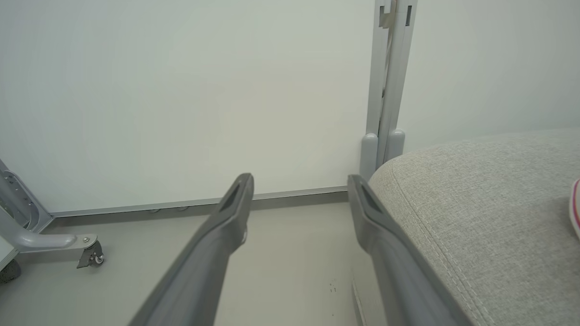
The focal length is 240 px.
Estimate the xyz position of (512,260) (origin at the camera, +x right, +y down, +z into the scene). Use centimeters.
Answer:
(16.5, 7.3, 16.8)

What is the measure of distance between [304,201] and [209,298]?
0.673 m

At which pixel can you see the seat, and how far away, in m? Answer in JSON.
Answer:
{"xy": [490, 205], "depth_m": 0.208}

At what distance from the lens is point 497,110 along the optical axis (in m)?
0.547

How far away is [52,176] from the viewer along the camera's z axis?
2.002 feet

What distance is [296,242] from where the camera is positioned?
0.608 meters

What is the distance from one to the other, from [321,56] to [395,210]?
348mm

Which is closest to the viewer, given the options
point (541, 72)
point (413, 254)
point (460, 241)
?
point (413, 254)

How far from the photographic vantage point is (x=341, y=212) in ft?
2.217

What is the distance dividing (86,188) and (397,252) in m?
0.813

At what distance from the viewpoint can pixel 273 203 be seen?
73.9cm

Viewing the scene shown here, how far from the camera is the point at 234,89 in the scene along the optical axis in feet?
1.661

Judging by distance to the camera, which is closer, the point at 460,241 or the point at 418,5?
the point at 460,241

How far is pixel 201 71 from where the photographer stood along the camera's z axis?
0.485 m

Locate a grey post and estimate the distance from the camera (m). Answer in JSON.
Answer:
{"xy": [386, 84], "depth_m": 0.517}

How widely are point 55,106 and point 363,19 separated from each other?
2.239ft

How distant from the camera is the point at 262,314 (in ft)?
1.557

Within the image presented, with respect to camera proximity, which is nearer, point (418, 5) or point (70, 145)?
point (418, 5)

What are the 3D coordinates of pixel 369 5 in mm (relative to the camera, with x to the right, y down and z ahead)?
(148, -294, 431)
